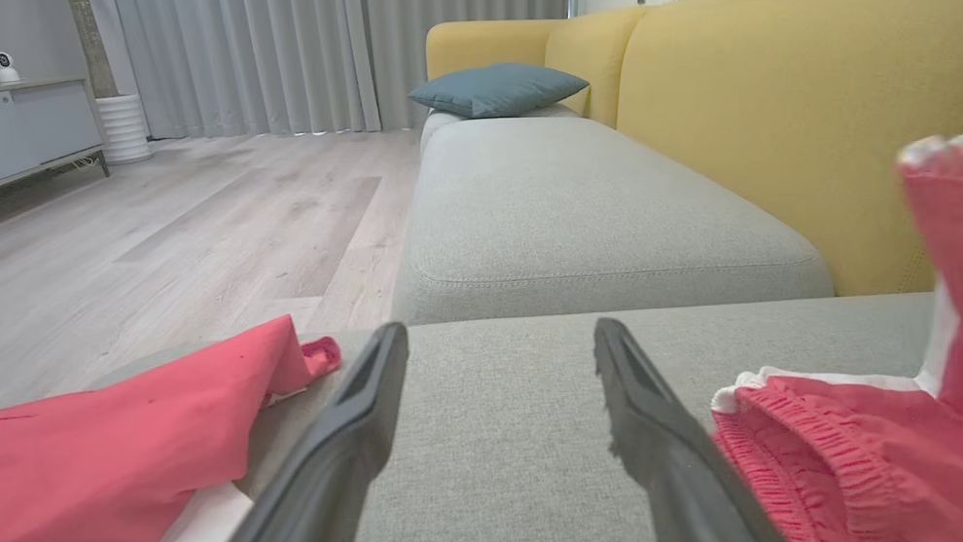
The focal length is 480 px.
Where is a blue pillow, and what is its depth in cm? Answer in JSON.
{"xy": [504, 90], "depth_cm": 154.8}
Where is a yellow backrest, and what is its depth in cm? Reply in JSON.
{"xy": [794, 75], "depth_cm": 70.6}
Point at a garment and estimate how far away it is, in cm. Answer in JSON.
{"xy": [33, 495], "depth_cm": 17.9}
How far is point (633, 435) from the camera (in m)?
0.082
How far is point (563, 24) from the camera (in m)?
2.283
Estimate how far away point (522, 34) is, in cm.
253.0
